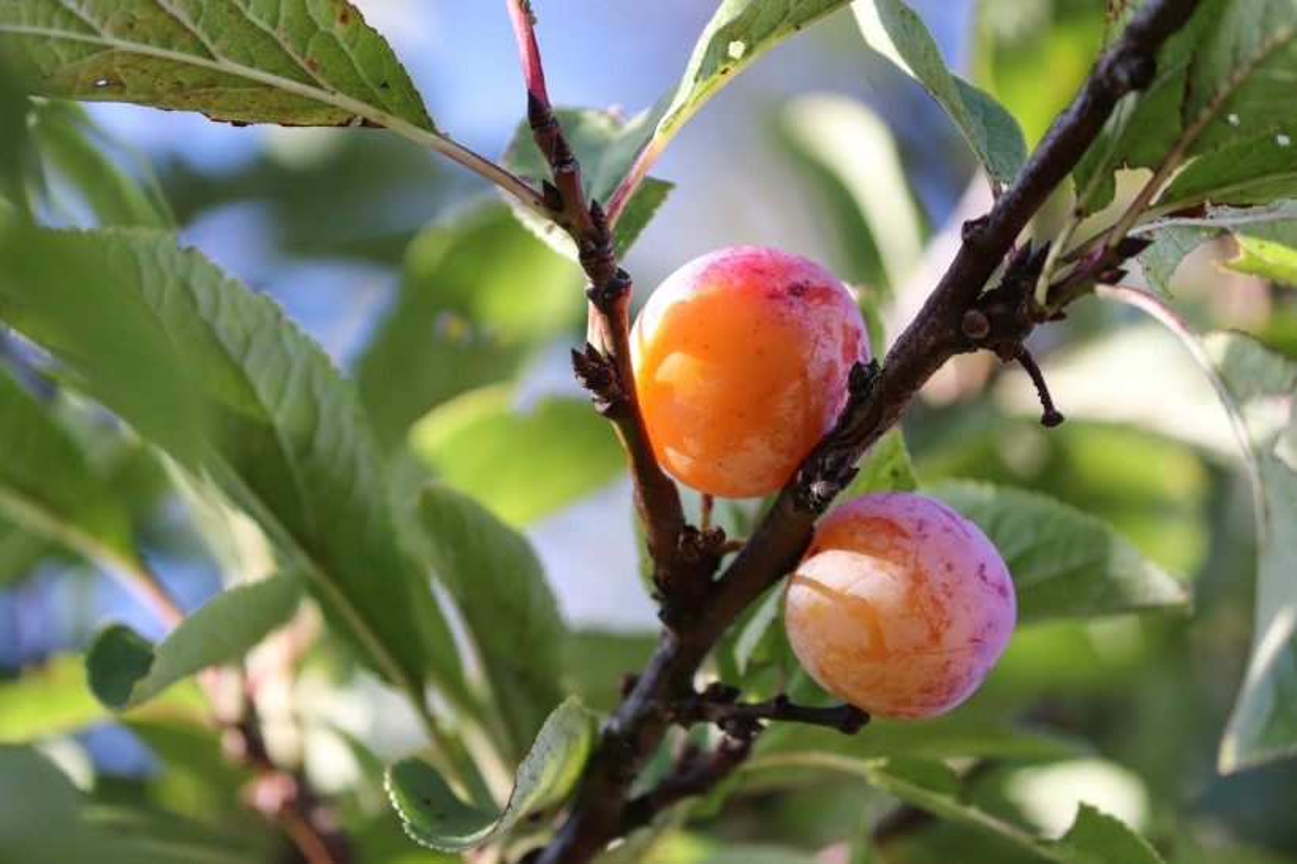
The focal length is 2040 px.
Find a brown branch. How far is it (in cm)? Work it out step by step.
Pixel: (612, 366)
Opposite edges: (513, 0), (684, 622)
Size in pixels = √((684 − 513)² + (622 − 0)²) = 645 px
True size ≈ 7.5 cm
Distance = focal length × true size ÷ size in pixels = 2040 × 7.5 ÷ 645 = 23.7 cm
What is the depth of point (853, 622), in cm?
24.1
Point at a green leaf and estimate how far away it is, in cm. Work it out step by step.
Pixel: (499, 606)
Opposite edges: (445, 486), (543, 720)
Size in pixels = √((543 − 445)² + (720 − 486)²) = 254 px
True size ≈ 3.8 cm
Distance = focal length × true size ÷ size in pixels = 2040 × 3.8 ÷ 254 = 30.5 cm
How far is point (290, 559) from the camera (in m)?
0.306
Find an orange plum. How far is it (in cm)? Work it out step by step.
Pixel: (742, 367)
Opposite edges: (688, 485), (796, 257)
Size in pixels = √((796 − 688)² + (485 − 257)²) = 252 px
True size ≈ 3.0 cm
Distance = focal length × true size ÷ size in pixels = 2040 × 3.0 ÷ 252 = 24.3 cm
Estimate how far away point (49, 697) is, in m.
0.357
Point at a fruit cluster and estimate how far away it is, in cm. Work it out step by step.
Pixel: (755, 434)
Opposite edges: (682, 269), (957, 703)
Size in pixels = √((957 − 682)² + (703 − 269)²) = 514 px
True size ≈ 6.1 cm
Distance = focal length × true size ÷ size in pixels = 2040 × 6.1 ÷ 514 = 24.2 cm
